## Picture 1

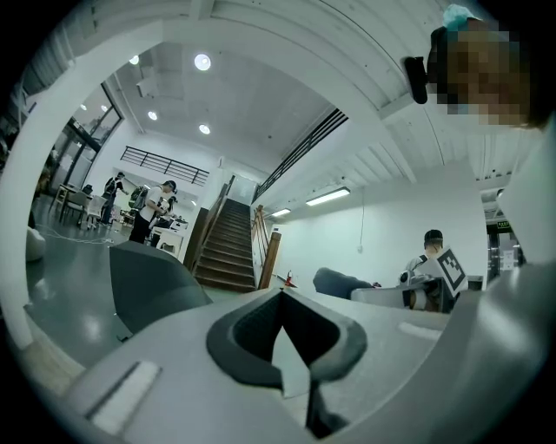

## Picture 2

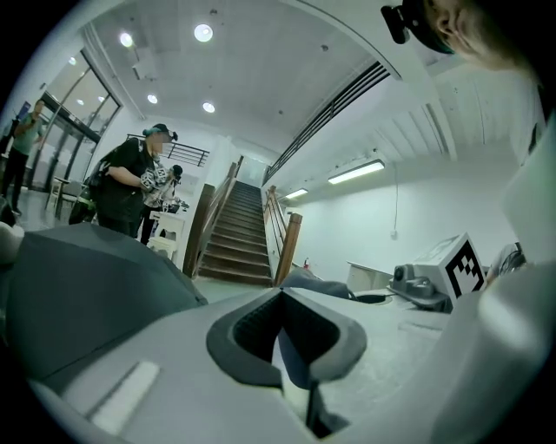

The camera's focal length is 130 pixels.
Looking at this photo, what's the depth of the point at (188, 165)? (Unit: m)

roughly 4.78 meters

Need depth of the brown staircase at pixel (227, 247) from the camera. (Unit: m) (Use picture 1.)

roughly 3.08 meters

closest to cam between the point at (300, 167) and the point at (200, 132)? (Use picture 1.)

the point at (300, 167)

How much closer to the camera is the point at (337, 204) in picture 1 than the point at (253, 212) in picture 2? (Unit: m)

0.79 meters

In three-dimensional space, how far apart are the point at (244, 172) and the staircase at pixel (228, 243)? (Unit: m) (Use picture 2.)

roughly 5.10 meters

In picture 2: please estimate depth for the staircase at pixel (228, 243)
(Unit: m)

roughly 2.41 meters

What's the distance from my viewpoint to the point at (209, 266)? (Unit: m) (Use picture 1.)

roughly 2.31 meters

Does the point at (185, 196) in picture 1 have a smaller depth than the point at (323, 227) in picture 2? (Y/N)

N

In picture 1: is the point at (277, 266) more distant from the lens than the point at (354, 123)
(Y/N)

Y

